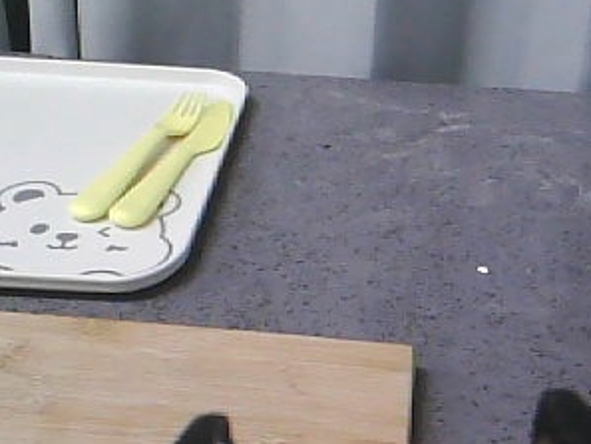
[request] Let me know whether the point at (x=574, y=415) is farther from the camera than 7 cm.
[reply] Yes.
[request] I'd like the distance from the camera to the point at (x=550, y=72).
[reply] Approximately 73.0 cm.
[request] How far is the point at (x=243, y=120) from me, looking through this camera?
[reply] Approximately 67.1 cm.
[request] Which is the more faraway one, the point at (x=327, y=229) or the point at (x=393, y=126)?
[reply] The point at (x=393, y=126).
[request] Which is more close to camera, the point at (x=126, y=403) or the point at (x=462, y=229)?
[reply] The point at (x=126, y=403).
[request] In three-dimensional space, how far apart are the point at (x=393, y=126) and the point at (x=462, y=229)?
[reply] Approximately 13.6 cm.
